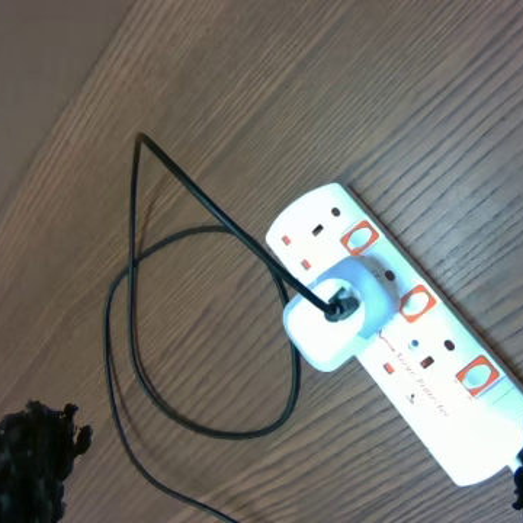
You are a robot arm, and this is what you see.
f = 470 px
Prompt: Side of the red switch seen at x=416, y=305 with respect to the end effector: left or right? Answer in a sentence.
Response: To grasp the red switch seen at x=416, y=305, the jaws have to slide right.

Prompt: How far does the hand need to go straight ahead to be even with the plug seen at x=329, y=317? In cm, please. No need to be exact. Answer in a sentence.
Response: The forward distance from the fingertips along the tool axis to the plug seen at x=329, y=317 is 15 cm.

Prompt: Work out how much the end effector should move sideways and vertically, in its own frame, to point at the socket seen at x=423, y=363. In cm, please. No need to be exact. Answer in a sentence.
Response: The alignment correction needed for the socket seen at x=423, y=363 in the end effector's frame is 7 cm right and 11 cm down.

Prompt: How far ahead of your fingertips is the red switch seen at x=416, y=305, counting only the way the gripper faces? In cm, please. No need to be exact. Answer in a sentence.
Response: Along the gripper's pointing direction, the red switch seen at x=416, y=305 lies ahead of the fingertips by 18 cm.

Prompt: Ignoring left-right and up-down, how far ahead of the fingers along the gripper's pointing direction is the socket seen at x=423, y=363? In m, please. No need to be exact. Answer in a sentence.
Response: The approach depth from the fingertips to the socket seen at x=423, y=363 is about 0.16 m.

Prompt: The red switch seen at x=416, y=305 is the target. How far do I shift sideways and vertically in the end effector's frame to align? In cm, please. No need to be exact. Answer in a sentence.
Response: The in-plane displacement from the gripper axis to the red switch seen at x=416, y=305 amounts to 7 cm right and 8 cm down.

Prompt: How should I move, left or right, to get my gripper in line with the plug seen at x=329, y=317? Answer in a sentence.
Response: Aligning the TCP with the plug seen at x=329, y=317 requires a shift to the right.

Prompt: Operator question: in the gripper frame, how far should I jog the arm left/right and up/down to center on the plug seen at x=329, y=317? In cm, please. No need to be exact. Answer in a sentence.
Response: The in-plane displacement from the gripper axis to the plug seen at x=329, y=317 amounts to 1 cm right and 6 cm down.

